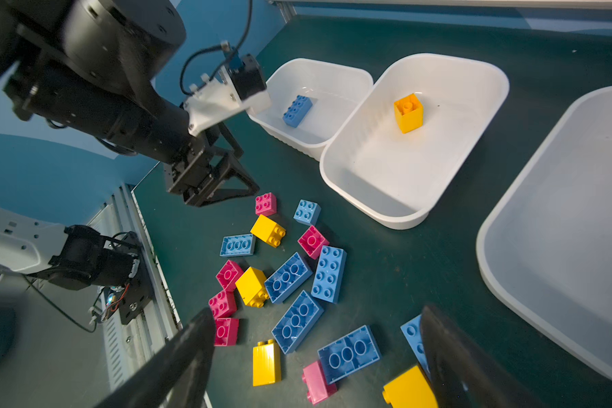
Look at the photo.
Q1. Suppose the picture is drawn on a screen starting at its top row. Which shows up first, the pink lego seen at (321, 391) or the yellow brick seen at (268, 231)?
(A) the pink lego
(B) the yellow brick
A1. B

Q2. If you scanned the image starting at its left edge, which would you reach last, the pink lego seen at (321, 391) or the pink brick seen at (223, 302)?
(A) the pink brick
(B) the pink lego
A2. B

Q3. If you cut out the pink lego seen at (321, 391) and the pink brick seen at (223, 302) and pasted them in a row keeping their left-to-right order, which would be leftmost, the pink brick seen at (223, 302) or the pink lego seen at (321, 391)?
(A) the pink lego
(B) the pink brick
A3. B

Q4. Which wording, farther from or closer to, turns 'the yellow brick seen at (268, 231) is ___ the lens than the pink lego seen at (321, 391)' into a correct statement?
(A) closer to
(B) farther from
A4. B

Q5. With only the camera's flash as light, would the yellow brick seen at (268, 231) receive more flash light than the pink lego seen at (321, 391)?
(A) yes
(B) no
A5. B

